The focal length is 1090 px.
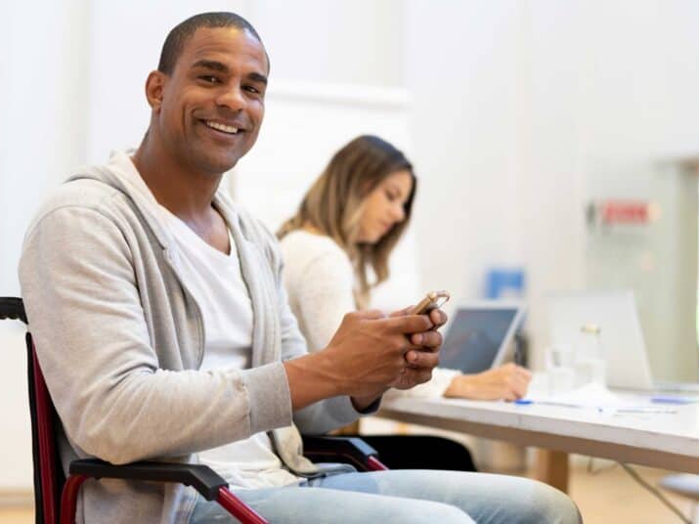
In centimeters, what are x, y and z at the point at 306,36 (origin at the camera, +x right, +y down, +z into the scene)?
(-25, -132, 640)

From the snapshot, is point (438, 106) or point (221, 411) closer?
point (221, 411)

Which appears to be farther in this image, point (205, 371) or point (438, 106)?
point (438, 106)

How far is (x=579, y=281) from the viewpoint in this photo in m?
6.84

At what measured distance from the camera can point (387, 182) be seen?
2950mm

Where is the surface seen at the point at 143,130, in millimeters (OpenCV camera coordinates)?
(-1080, -689, 5672)

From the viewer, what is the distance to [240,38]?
1.74 metres

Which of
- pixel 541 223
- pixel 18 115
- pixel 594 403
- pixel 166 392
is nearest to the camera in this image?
pixel 166 392

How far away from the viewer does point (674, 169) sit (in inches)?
279

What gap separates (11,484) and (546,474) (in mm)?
2953

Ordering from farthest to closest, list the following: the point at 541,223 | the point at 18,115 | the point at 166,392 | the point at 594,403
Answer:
the point at 541,223 → the point at 18,115 → the point at 594,403 → the point at 166,392

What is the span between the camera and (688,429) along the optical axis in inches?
68.9

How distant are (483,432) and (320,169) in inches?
126

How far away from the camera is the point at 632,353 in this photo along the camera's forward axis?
2803 mm

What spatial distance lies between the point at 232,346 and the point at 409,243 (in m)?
3.89

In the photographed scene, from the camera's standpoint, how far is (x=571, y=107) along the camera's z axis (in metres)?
6.88

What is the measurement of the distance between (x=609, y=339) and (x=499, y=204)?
4.15 meters

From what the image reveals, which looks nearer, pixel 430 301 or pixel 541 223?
pixel 430 301

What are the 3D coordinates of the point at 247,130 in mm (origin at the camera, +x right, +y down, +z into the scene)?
(-166, -215, 1775)

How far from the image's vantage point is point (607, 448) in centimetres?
187

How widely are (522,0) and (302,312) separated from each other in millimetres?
5036

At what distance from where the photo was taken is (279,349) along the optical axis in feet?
6.00

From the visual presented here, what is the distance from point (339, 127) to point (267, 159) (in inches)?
19.1
